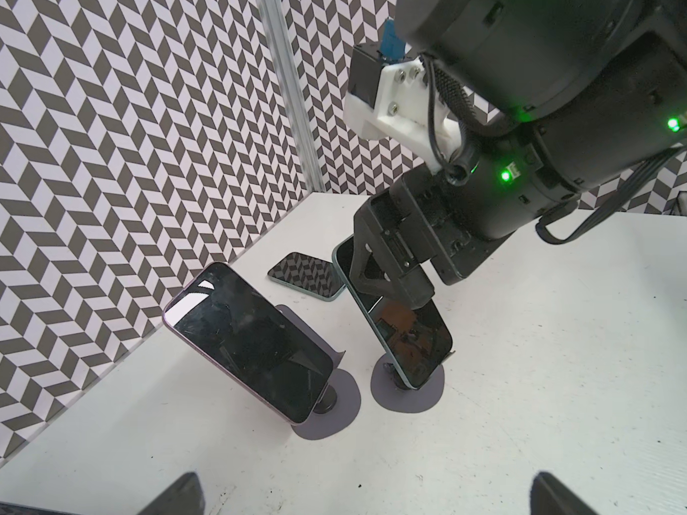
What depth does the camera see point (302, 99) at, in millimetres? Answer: Depth: 787 millimetres.
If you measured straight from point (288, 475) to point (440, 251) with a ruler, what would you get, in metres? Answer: I get 0.263 metres.
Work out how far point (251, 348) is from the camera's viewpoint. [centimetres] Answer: I'd say 29.8 centimetres.
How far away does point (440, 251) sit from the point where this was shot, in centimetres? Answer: Roughly 18.6 centimetres from the viewpoint.
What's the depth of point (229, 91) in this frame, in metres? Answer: Looks like 0.657 metres.
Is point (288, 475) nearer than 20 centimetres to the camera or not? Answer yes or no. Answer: no
